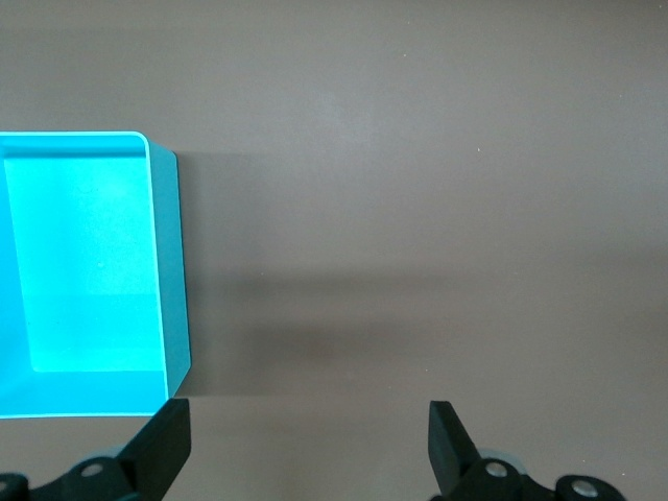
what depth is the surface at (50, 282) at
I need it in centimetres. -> About 54.9 centimetres from the camera.
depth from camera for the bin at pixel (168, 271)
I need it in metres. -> 0.480 metres, roughly.
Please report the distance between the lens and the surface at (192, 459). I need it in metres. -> The depth is 0.592 metres.
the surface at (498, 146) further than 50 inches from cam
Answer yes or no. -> no
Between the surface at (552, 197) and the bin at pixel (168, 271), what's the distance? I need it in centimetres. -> Just about 50.2 centimetres.
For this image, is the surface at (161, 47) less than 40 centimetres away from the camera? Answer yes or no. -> no
